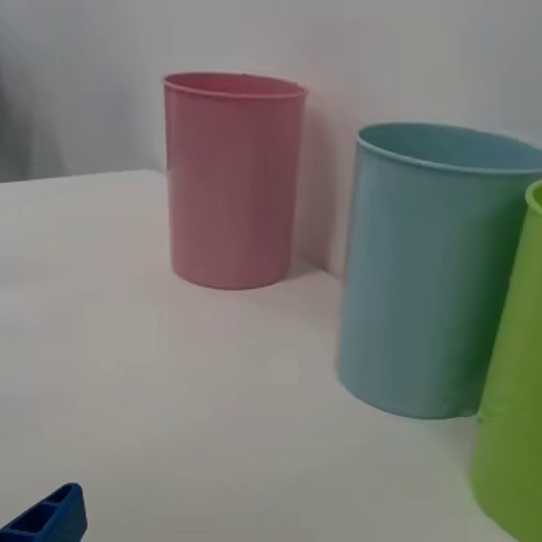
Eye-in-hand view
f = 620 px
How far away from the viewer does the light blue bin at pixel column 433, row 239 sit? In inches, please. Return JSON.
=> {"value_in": 17.9}
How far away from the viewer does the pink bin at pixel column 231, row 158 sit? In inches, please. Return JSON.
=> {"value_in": 25.5}
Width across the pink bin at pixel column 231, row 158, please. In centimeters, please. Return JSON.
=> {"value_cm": 14.2}
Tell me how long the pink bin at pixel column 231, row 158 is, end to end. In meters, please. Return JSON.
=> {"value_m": 0.267}
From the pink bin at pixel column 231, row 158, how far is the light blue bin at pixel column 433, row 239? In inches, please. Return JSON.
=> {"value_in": 11.1}
